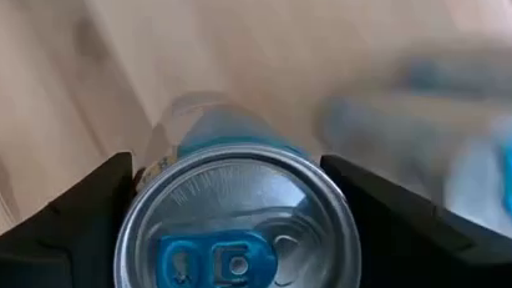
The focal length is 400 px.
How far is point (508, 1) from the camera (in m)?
0.288
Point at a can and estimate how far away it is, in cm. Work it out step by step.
Location: (237, 254)
Edge pixels: (130, 208), (348, 208)
Apparent span = 348 - 130 = 218 px
Real span ≈ 4.3 cm
Depth = focal length · real span / apparent span = 400 · 4.3 / 218 = 7.9 cm
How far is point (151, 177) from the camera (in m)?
0.076
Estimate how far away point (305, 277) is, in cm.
7.9
